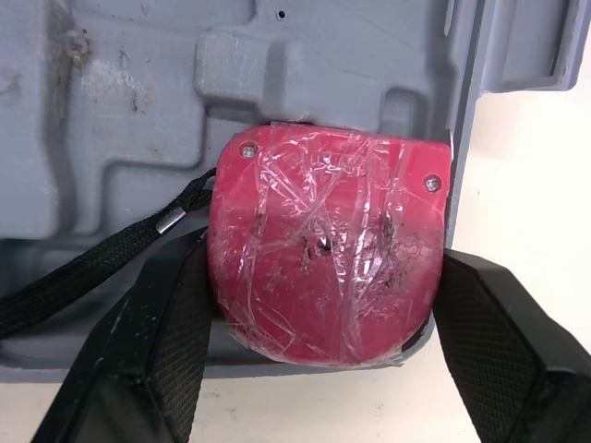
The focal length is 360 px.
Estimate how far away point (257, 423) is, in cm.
11.5
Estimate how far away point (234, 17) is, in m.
0.090
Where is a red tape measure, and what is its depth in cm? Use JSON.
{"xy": [323, 277], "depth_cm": 8.2}
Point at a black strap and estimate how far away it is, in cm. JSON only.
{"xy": [111, 263], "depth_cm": 8.7}
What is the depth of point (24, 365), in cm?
8.0
